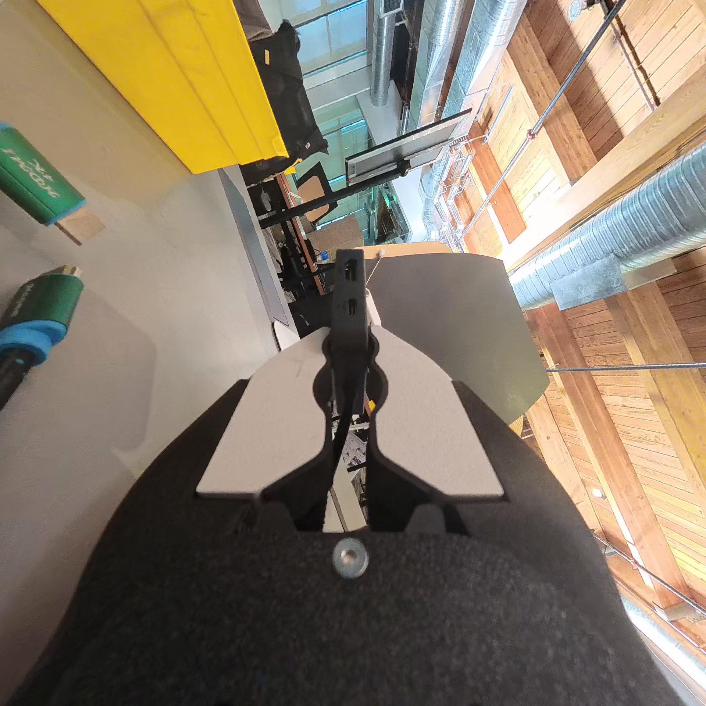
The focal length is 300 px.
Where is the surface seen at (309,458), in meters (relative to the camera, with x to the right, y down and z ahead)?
(-0.010, 0.025, 0.069)

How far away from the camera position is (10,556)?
0.075 metres

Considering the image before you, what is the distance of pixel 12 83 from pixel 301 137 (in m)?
1.671

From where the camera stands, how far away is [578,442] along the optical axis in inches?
180.59

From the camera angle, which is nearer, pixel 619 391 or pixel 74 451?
pixel 74 451

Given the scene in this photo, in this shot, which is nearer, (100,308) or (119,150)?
(100,308)

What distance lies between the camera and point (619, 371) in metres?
3.377

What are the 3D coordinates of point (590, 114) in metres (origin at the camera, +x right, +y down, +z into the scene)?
(2.146, -2.156, 2.673)

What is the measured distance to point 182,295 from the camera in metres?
0.205

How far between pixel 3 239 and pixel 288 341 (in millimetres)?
360

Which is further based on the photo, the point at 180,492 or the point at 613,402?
the point at 613,402

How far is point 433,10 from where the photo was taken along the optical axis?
308.7cm

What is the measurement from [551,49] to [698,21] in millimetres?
1291

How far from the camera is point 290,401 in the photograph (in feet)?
0.281

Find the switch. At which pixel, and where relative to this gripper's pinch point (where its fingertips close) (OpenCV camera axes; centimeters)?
(349, 302), offset (-0.1, -1.0, -2.7)

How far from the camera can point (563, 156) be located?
9.149 ft

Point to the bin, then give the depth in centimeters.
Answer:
[172, 76], 21.8 centimeters

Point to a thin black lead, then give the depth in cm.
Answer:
(343, 428), 11.8 cm

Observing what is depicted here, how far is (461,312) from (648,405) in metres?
4.067

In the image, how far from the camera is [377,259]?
41.1 centimetres
